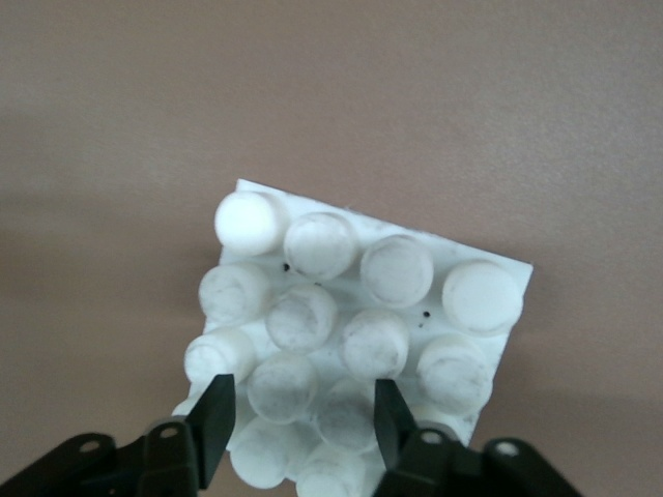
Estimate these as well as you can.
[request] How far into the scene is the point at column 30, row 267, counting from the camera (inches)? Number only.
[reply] 8.7
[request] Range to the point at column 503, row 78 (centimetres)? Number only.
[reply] 15.3
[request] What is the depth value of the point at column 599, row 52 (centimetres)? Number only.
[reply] 14.4
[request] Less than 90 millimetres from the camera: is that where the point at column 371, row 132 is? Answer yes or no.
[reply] No
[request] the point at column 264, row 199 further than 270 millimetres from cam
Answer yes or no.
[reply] No
